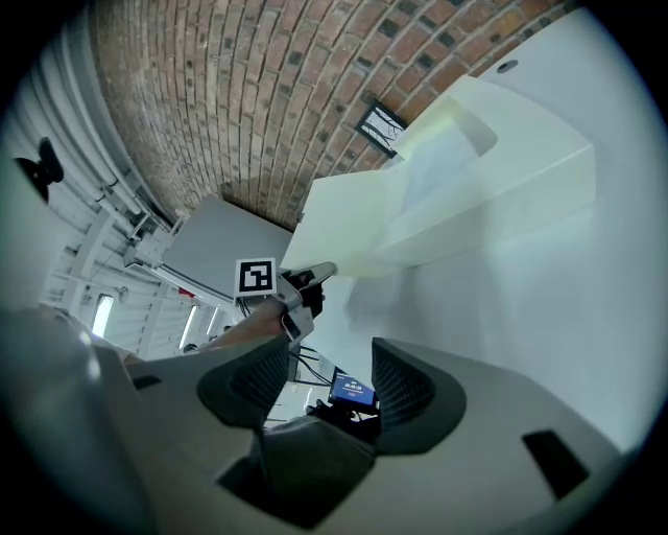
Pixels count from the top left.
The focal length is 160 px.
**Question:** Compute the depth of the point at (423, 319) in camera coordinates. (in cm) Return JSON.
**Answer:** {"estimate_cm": 16.4}

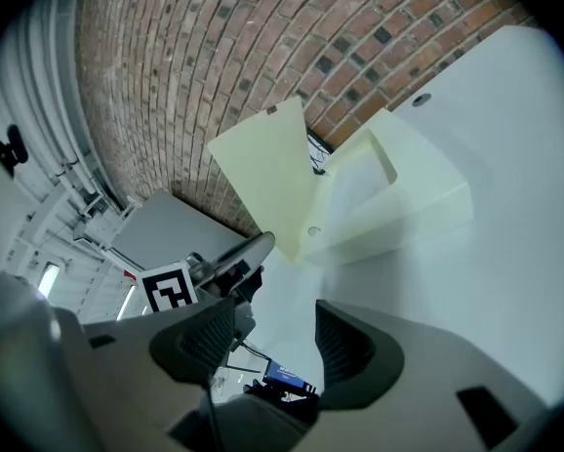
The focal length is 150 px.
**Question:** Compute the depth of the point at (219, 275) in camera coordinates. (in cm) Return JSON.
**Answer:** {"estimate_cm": 16.4}

